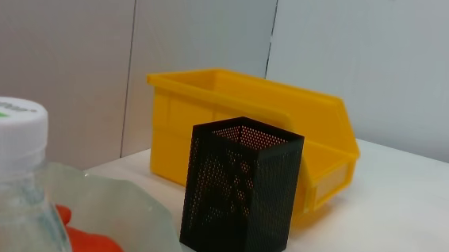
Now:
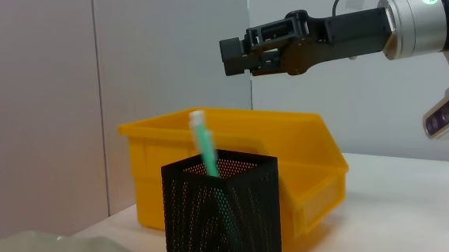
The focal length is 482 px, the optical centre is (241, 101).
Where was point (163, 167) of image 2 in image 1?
[194, 126]
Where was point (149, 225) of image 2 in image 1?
[159, 174]
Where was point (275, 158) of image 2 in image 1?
[302, 137]
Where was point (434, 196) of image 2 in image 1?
[432, 194]
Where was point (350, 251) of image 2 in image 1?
[350, 233]
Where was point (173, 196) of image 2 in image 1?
[200, 155]
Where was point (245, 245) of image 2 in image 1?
[261, 213]
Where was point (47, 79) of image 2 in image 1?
[87, 17]
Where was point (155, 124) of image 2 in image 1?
[182, 78]
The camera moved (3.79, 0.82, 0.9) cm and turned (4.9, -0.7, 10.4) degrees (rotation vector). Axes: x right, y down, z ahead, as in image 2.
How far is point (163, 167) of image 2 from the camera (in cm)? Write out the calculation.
Match in image 1: (194, 126)
Lens distortion: small
With the camera's turn undone = (194, 126) rotated by (-4.9, 0.7, -10.4) degrees = (209, 175)
Disparity in x = 209 - 163 = 46 px
Pixels from centre = 209 - 241 = -32 px
Depth = (focal length * move right - pixels from centre * move ahead) / disparity = (482 * 3.79 - (-32) * 0.9) / 46 = (1826.78 - (-28.8)) / 46 = 1855.58 / 46 = 40.3 cm
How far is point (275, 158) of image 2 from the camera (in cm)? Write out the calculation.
Match in image 1: (302, 137)
Lens distortion: small
With the camera's turn undone = (302, 137) rotated by (-4.9, 0.7, -10.4) degrees = (318, 166)
Disparity in x = 318 - 275 = 43 px
Pixels from centre = 318 - 241 = 77 px
Depth = (focal length * move right - pixels from centre * move ahead) / disparity = (482 * 3.79 - 77 * 0.9) / 43 = (1826.78 - 69.3) / 43 = 1757.48 / 43 = 40.9 cm
